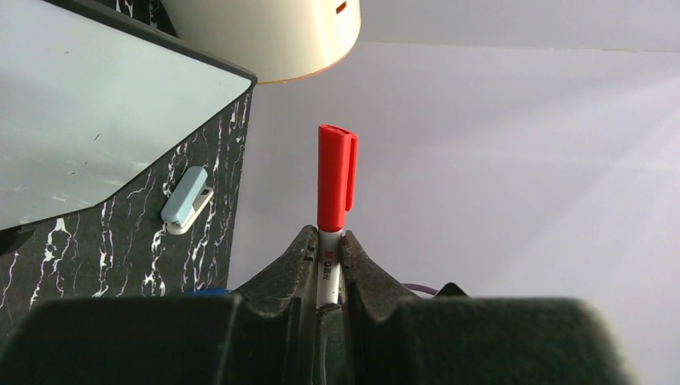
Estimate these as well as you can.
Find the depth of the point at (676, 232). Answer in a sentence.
The point at (676, 232) sits about 63.3cm away.
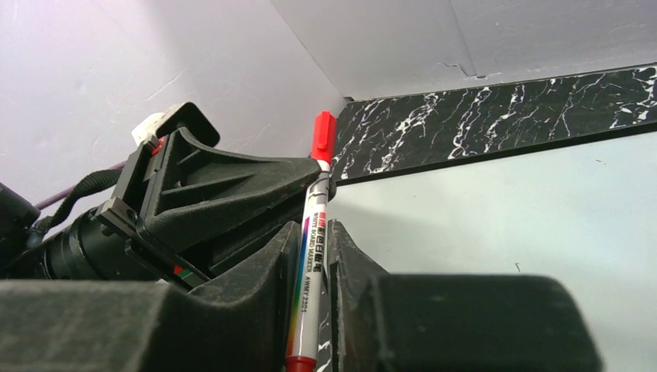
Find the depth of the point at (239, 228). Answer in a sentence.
The point at (239, 228) sits about 16.6cm away.
